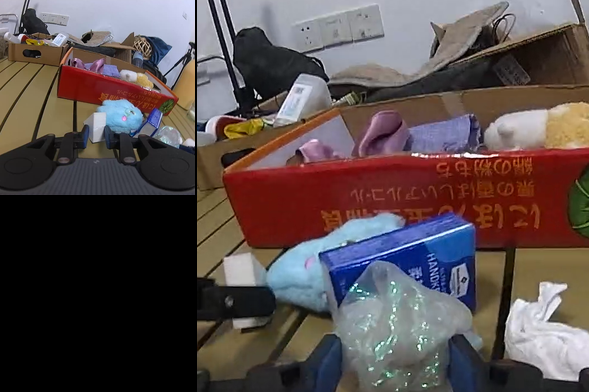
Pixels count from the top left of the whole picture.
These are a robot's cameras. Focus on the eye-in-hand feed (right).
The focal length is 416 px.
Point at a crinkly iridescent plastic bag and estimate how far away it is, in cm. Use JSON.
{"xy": [393, 334], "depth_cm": 13.1}
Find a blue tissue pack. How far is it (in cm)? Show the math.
Pixel: (410, 256)
Edges: (319, 261), (475, 261)
Size in the image = 475 − 319 = 156 px
Physical size ≈ 7.4 cm
Distance from the camera = focal length × physical size / size in the image = 416 × 7.4 / 156 = 19.7 cm
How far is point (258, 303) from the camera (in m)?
0.20
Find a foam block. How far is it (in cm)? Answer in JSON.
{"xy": [243, 271], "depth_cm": 23.3}
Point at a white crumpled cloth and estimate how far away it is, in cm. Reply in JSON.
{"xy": [554, 332], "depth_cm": 16.0}
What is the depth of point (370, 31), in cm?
95.3
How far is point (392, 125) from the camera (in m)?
0.38
